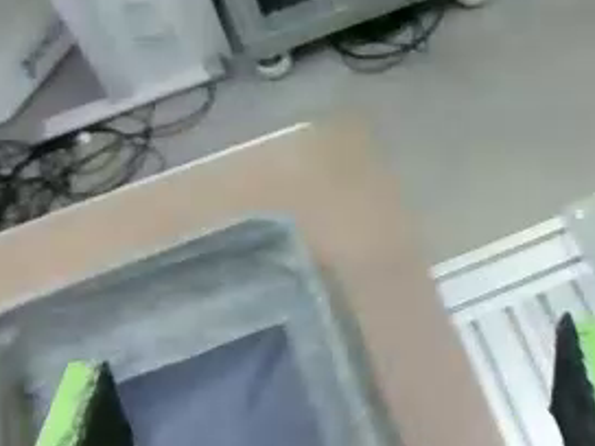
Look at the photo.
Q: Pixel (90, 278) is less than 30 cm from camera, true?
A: No.
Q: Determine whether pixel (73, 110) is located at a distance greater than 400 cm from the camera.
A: No.
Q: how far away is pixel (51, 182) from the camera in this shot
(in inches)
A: 70.0 in.
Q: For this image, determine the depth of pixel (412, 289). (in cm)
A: 51.8 cm.
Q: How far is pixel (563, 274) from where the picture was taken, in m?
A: 0.638 m.
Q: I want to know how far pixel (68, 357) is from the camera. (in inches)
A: 20.5 in.
